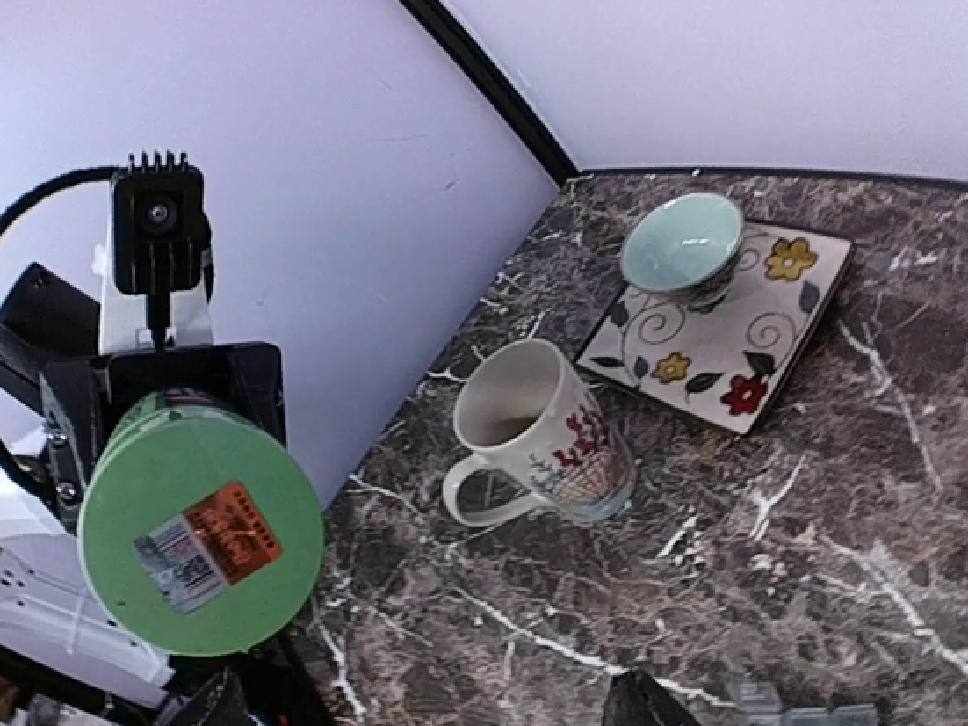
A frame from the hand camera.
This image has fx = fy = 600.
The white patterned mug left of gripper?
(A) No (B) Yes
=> (A) No
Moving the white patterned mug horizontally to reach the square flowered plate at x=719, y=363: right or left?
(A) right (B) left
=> (A) right
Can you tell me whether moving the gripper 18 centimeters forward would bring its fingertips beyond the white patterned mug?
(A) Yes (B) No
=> (B) No
